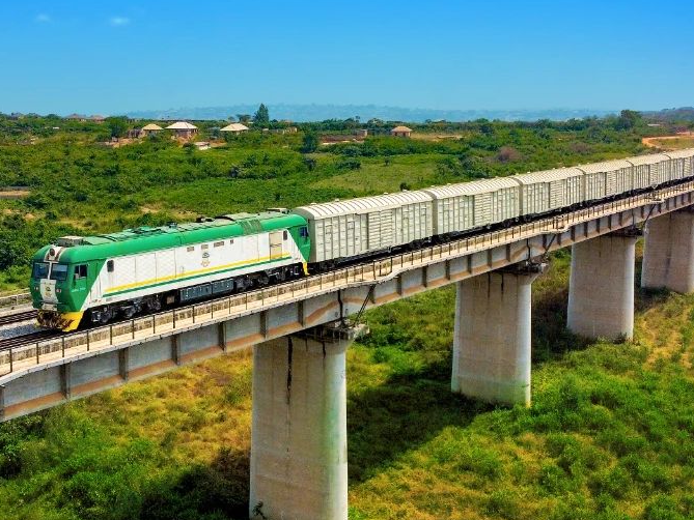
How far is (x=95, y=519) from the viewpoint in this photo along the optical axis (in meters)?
30.7

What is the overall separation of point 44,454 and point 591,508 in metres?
22.5

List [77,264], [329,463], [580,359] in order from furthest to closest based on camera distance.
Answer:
[580,359] → [329,463] → [77,264]

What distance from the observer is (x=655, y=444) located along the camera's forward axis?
38.1 m

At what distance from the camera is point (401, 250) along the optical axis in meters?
39.7

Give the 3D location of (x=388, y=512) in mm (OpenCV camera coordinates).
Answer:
(1577, 9736, 32579)

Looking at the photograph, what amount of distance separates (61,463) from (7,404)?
14.7 metres

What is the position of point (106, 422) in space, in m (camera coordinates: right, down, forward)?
(-11.42, 7.69, 39.29)

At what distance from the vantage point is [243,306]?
26780 millimetres

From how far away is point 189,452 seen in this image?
36.2m

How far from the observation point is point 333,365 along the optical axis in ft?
99.5

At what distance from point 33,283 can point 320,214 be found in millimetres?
12314

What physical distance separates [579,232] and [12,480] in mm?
31600

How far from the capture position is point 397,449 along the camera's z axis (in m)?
37.6

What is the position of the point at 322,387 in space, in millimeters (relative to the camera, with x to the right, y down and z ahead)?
(-914, 4608, 30163)

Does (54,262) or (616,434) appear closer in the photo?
(54,262)

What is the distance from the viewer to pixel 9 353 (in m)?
20.9

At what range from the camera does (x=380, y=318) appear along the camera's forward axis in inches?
2197

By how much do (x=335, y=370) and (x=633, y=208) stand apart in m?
28.3

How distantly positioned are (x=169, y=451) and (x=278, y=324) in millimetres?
10925

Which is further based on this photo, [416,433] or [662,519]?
[416,433]

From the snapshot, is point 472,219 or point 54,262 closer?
point 54,262

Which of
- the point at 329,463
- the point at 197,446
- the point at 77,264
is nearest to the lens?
the point at 77,264
